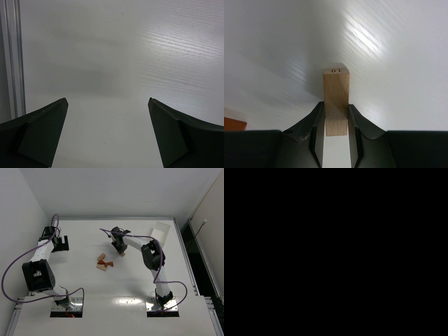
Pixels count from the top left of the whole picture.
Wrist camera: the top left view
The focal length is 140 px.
am i left of the metal edge rail located at (12, 52)
A) Yes
B) No
Answer: B
What advance is still needed to bring the fingertips level with the metal edge rail located at (12, 52)?
A) 11.8 centimeters
B) 6.2 centimeters
C) 22.5 centimeters
Answer: A
